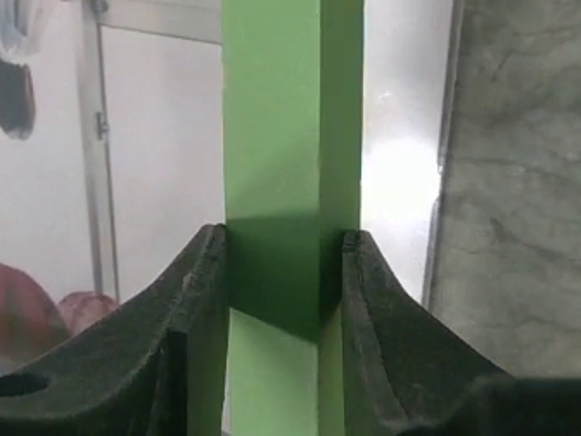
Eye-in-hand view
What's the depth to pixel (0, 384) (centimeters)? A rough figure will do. around 7 cm
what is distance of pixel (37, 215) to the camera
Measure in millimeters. around 274 mm
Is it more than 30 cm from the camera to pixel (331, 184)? no
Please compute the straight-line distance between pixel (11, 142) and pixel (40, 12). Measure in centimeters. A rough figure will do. around 5 cm
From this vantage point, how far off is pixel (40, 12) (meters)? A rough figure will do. around 0.23 m
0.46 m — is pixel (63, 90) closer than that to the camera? yes
